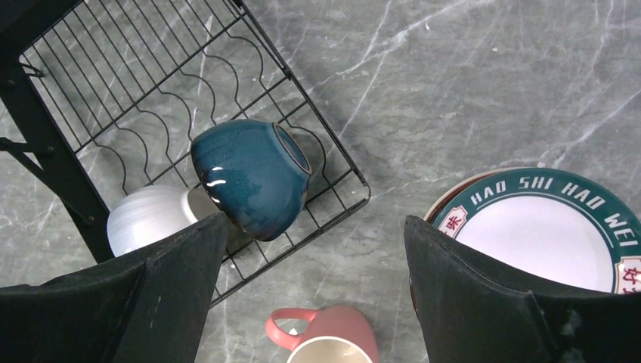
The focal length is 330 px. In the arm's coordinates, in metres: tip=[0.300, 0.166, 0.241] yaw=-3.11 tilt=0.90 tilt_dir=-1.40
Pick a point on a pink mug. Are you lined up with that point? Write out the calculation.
Pink mug: pixel (323, 336)
Spot straight below the gripper: (358, 199)
Offset right in the image ~ -0.021 m
Offset up in the image ~ -0.114 m
Image right, in the arm's axes = (cos(yaw), sin(yaw)) = (cos(-3.11), sin(-3.11)) = (-1.000, -0.032)
Image up, in the arm's axes = (-sin(yaw), cos(yaw)) = (0.032, -1.000)
Move = offset right * image right + offset up * image up = -0.021 * (-1.000, -0.032) + (-0.114) * (0.032, -1.000) = (0.017, 0.115) m
Goal = tip + move = (0.300, 0.166) + (0.017, 0.115) = (0.317, 0.281) m
Length of the move = sqrt(0.017**2 + 0.115**2) = 0.116 m
Lined up (within 0.02 m)? 0.116 >= 0.02, so no
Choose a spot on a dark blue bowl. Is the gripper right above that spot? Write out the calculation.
Dark blue bowl: pixel (250, 162)
Spot straight below the gripper: (358, 199)
Offset right in the image ~ -0.076 m
Offset up in the image ~ 0.035 m
Image right, in the arm's axes = (cos(yaw), sin(yaw)) = (cos(-3.11), sin(-3.11)) = (-1.000, -0.032)
Image up, in the arm's axes = (-sin(yaw), cos(yaw)) = (0.032, -1.000)
Move = offset right * image right + offset up * image up = -0.076 * (-1.000, -0.032) + 0.035 * (0.032, -1.000) = (0.077, -0.033) m
Goal = tip + move = (0.300, 0.166) + (0.077, -0.033) = (0.377, 0.133) m
Length of the move = sqrt(0.077**2 + (-0.033)**2) = 0.084 m
Lined up (within 0.02 m)? 0.084 >= 0.02, so no
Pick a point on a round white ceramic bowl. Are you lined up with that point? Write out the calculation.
Round white ceramic bowl: pixel (161, 208)
Spot straight below the gripper: (358, 199)
Offset right in the image ~ -0.168 m
Offset up in the image ~ -0.005 m
Image right, in the arm's axes = (cos(yaw), sin(yaw)) = (cos(-3.11), sin(-3.11)) = (-1.000, -0.032)
Image up, in the arm's axes = (-sin(yaw), cos(yaw)) = (0.032, -1.000)
Move = offset right * image right + offset up * image up = -0.168 * (-1.000, -0.032) + (-0.005) * (0.032, -1.000) = (0.168, 0.010) m
Goal = tip + move = (0.300, 0.166) + (0.168, 0.010) = (0.468, 0.176) m
Length of the move = sqrt(0.168**2 + 0.010**2) = 0.168 m
Lined up (within 0.02 m)? 0.168 >= 0.02, so no
